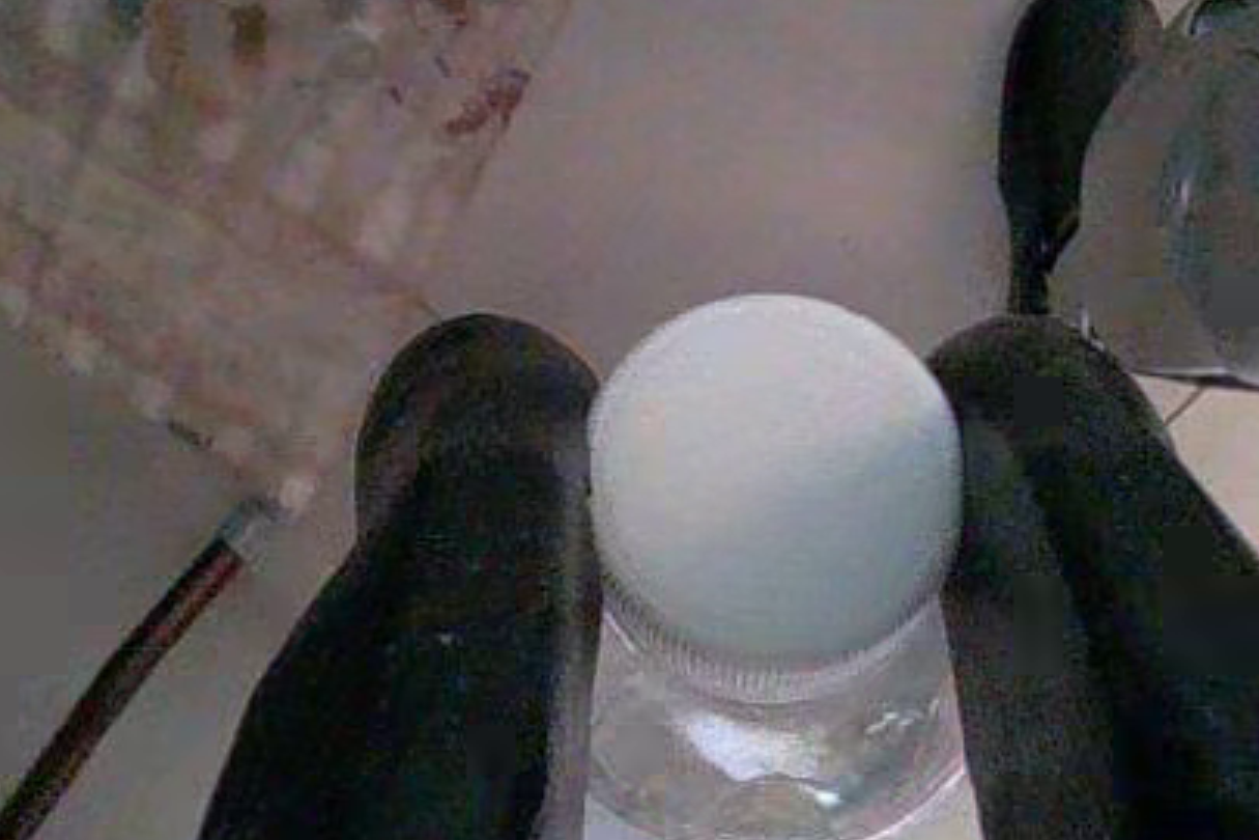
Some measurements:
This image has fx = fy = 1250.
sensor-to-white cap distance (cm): 8
